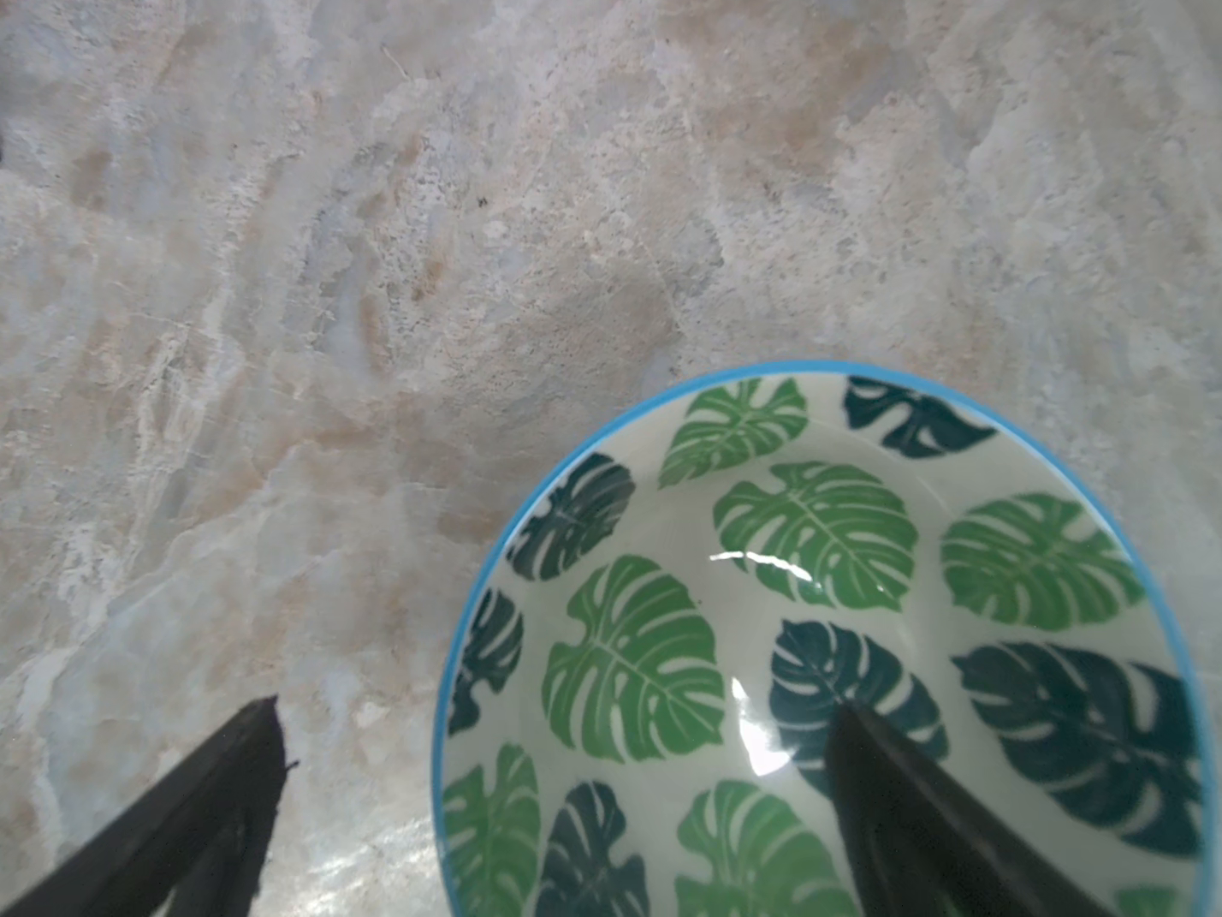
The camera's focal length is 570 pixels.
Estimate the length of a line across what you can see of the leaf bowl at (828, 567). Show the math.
Real size ≈ 11.8 cm
Edge pixels: (454, 640), (1180, 640)
Size in the image = 1180 − 454 = 726 px
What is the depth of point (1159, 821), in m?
0.093
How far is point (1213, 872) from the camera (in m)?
0.089
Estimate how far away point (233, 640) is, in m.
0.149
